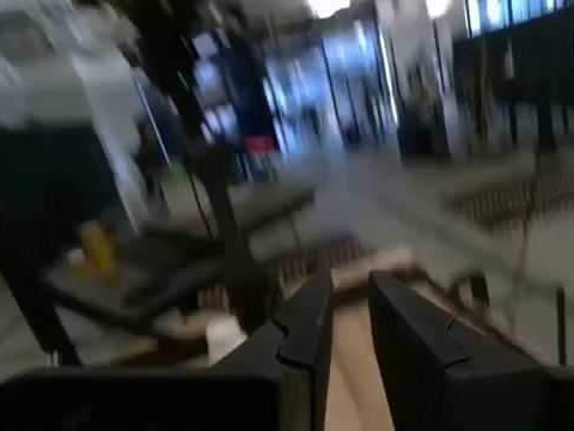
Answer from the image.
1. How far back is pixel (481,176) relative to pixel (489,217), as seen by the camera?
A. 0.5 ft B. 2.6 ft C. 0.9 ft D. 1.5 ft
B
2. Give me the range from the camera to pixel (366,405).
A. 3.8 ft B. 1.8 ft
B
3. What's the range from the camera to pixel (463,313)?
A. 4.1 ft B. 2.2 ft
B
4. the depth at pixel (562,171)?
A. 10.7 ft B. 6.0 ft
A
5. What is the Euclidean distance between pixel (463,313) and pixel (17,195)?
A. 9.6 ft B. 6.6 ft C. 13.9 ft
C
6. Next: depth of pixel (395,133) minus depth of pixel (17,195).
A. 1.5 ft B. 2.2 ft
B
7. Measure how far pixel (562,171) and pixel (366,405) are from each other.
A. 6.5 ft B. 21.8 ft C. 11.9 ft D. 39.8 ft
C
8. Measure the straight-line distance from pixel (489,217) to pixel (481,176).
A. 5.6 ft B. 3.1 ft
B
